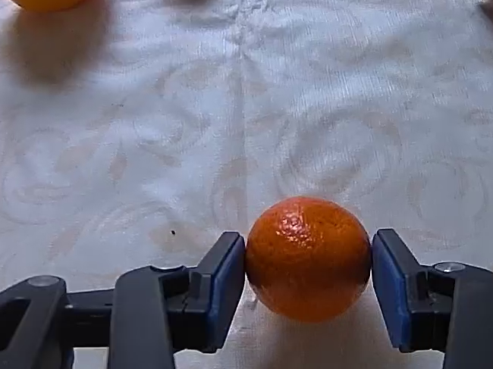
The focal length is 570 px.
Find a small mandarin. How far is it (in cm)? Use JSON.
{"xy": [308, 258], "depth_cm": 13.3}
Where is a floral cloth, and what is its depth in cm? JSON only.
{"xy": [233, 79], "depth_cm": 22.5}
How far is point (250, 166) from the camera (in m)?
0.202
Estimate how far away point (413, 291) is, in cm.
10.6
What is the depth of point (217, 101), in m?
0.219
